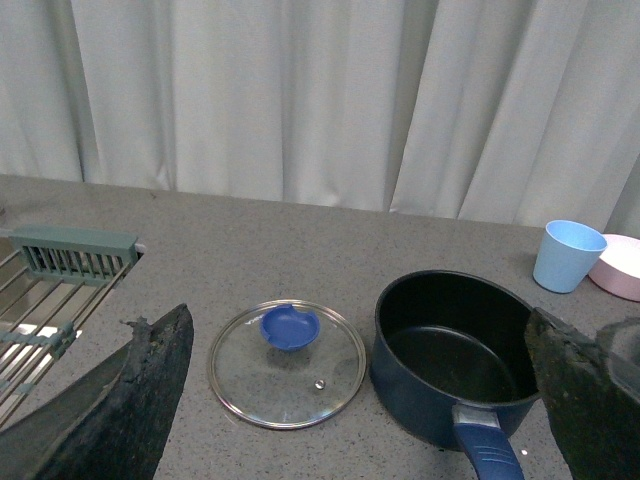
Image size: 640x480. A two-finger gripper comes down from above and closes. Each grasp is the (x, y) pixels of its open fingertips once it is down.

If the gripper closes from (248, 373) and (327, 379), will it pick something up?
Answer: No

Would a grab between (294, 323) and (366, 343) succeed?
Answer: No

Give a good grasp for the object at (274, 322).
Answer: [[251, 345], [327, 346]]

